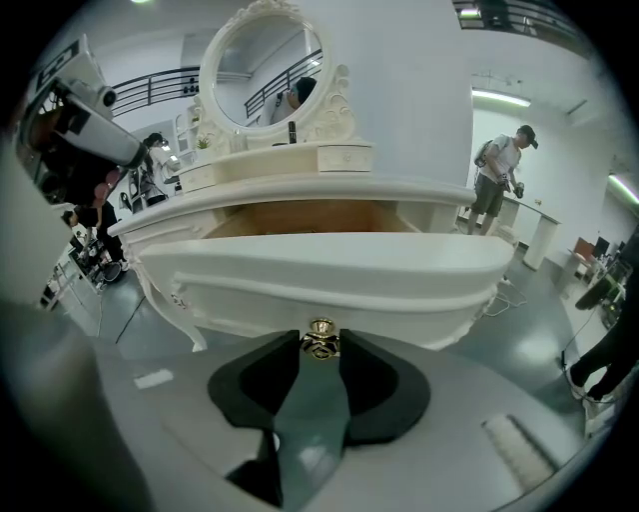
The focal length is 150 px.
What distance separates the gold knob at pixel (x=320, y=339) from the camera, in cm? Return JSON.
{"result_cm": 9.8}

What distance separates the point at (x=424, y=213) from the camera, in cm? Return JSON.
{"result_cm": 22.9}

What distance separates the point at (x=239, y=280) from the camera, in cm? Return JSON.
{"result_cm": 10.9}

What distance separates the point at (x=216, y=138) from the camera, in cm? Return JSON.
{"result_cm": 44.9}

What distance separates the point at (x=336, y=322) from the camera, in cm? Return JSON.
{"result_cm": 10.6}

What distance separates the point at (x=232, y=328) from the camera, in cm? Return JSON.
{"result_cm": 12.5}

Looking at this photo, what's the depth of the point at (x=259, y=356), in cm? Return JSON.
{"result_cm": 6.3}

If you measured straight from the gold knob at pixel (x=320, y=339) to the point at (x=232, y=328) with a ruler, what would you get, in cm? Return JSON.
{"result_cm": 8.8}

